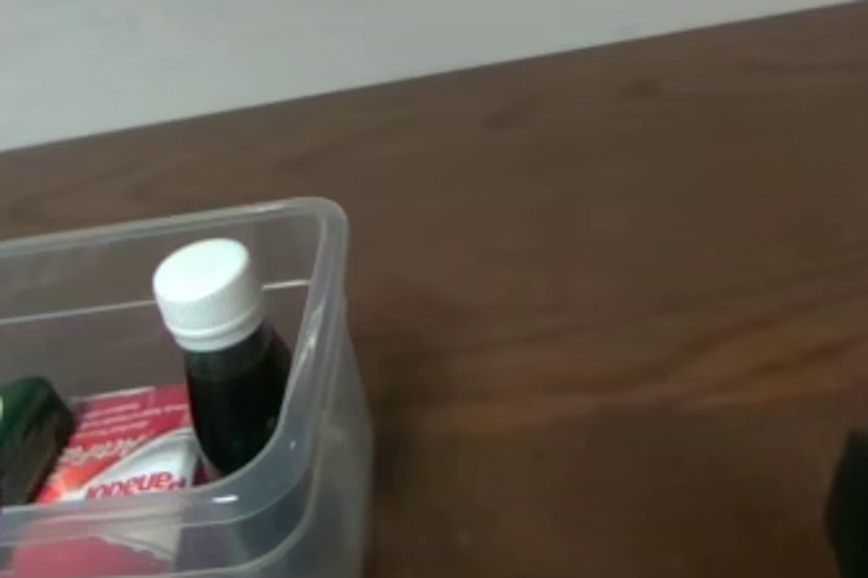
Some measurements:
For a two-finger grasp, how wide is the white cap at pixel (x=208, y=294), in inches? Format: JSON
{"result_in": 1.1}
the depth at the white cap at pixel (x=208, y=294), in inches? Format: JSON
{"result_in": 9.3}
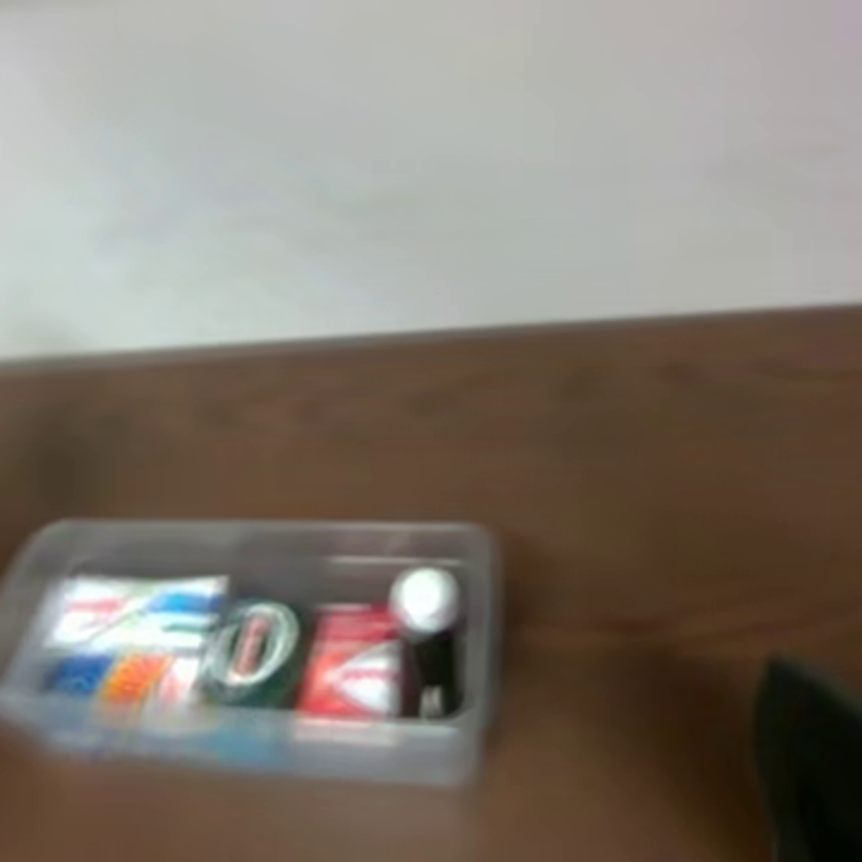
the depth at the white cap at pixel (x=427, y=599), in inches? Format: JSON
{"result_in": 16.6}
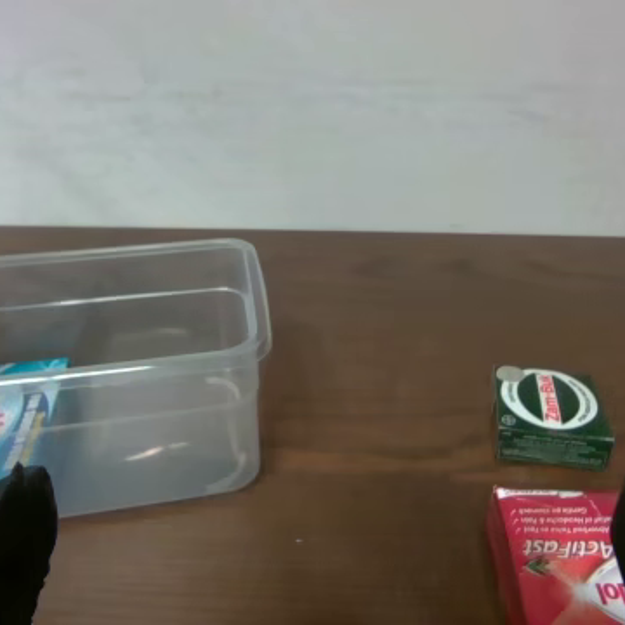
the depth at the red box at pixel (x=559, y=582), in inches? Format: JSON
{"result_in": 8.8}
